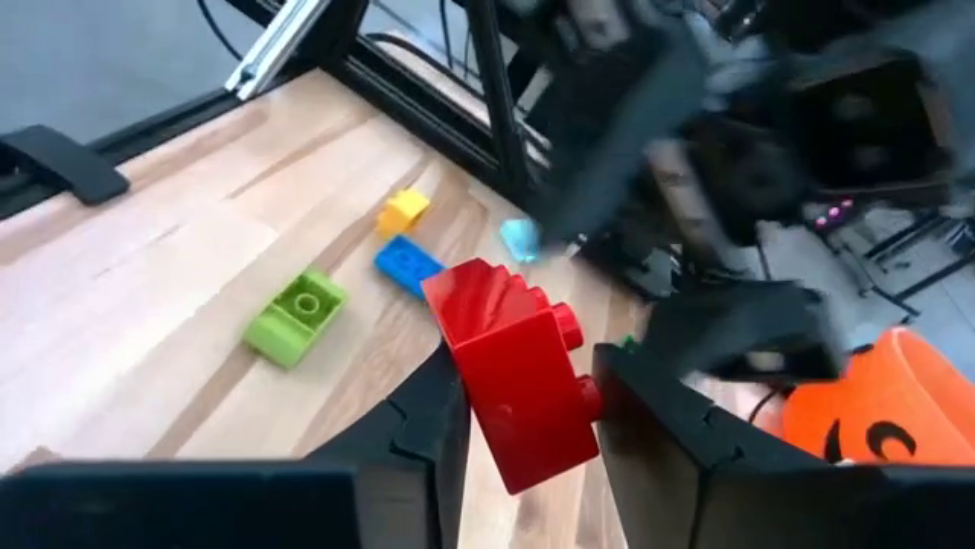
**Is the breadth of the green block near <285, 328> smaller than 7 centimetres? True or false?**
true

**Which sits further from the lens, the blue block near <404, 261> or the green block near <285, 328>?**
the blue block

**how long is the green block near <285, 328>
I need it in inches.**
2 inches

